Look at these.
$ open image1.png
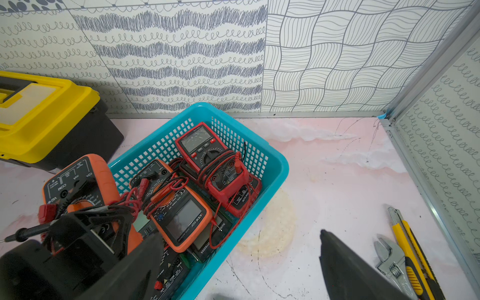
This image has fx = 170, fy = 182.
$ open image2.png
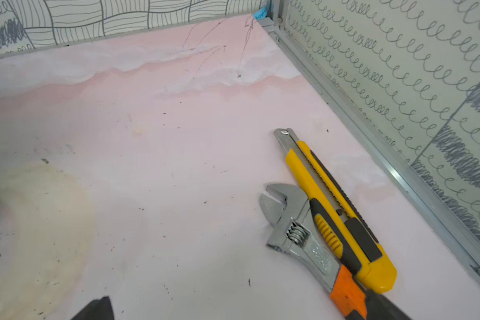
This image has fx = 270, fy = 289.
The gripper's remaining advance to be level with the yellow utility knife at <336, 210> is 122 millimetres.
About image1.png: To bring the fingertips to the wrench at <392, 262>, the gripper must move 265 millimetres right, 208 millimetres down and 115 millimetres forward.
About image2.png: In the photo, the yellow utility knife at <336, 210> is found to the right of the gripper.
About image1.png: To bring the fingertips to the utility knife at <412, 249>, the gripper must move 305 millimetres right, 194 millimetres down and 127 millimetres forward.
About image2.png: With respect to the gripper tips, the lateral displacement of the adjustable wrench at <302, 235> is 54 millimetres right.
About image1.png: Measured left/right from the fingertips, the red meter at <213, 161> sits 47 millimetres left.
